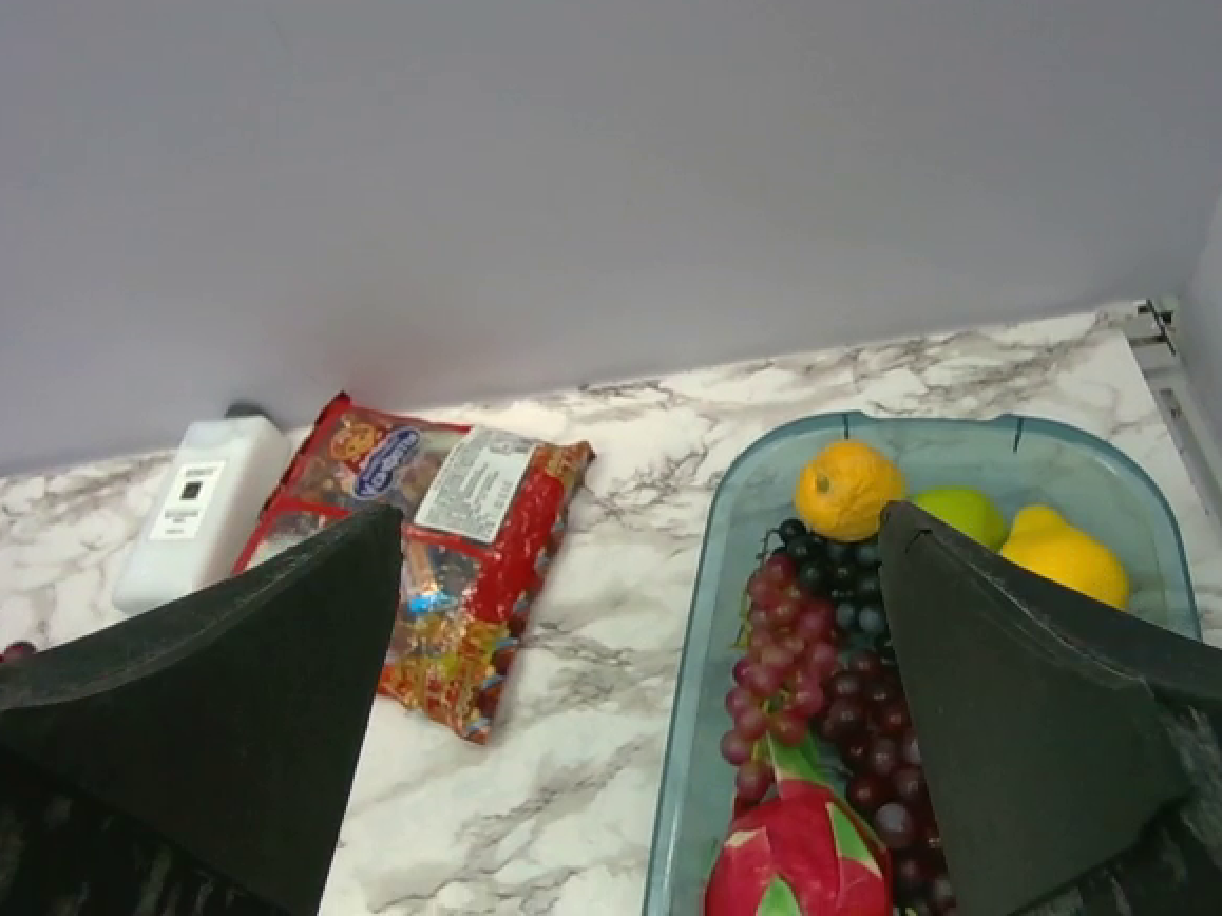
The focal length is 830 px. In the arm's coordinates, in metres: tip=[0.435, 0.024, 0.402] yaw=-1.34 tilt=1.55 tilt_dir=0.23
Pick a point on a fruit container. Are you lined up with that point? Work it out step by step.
Fruit container: at (1024, 461)
Spot straight below the gripper: (791, 853)
Offset right in the image ≈ 0.158 m
Offset up in the image ≈ 0.205 m
Image right, in the arm's axes = (cos(yaw), sin(yaw)) = (cos(-1.34), sin(-1.34)) = (0.229, -0.973)
Image up, in the arm's axes = (-sin(yaw), cos(yaw)) = (0.973, 0.229)
Move = offset right · image right + offset up · image up = 0.158 · (0.229, -0.973) + 0.205 · (0.973, 0.229) = (0.236, -0.107) m
Target = tip + move = (0.435, 0.024) + (0.236, -0.107) = (0.671, -0.083) m
Distance to move = √(0.236² + (-0.107)²) = 0.259 m
Lined up (within 0.02 m)? 0.259 ≥ 0.02, so no
